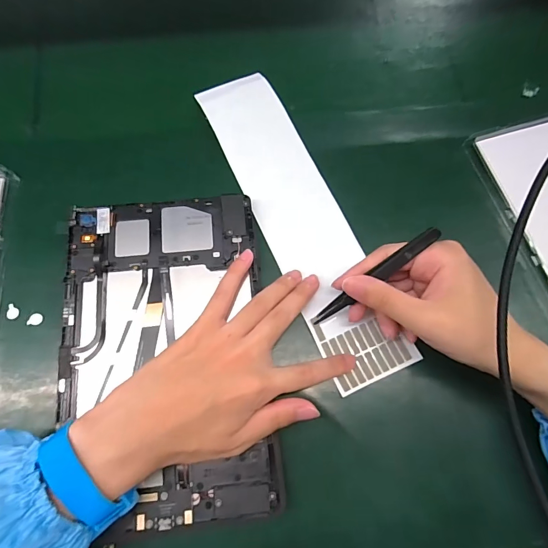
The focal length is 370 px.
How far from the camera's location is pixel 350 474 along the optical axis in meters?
0.27

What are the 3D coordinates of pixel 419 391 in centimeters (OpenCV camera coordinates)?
(11.4, 9.3, 29.1)

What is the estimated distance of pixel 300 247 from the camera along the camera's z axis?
32.1 centimetres

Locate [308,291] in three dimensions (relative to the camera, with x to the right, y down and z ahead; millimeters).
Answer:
(28, 14, 298)

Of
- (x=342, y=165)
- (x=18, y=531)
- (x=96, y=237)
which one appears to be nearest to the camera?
(x=18, y=531)

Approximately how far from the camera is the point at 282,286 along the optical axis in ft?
0.96

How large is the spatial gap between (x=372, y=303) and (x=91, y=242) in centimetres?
22.5

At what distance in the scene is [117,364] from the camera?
0.27m

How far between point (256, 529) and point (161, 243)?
0.730 ft

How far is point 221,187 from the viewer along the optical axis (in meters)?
0.34

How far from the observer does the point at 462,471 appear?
0.28 m

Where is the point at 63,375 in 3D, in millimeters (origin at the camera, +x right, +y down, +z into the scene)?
(-151, 73, 266)

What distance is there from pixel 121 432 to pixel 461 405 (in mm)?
247

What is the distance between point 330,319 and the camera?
0.985 ft

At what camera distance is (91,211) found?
306mm

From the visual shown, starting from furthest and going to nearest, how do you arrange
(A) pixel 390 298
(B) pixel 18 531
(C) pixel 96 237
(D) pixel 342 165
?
(D) pixel 342 165
(C) pixel 96 237
(A) pixel 390 298
(B) pixel 18 531

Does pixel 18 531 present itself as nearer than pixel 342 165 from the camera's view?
Yes

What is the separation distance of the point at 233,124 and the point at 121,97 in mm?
118

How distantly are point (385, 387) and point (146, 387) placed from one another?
177mm

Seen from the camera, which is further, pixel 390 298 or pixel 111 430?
pixel 390 298

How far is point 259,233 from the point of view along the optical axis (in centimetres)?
32.1

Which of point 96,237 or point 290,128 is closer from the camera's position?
point 96,237

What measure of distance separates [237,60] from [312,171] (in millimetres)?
160
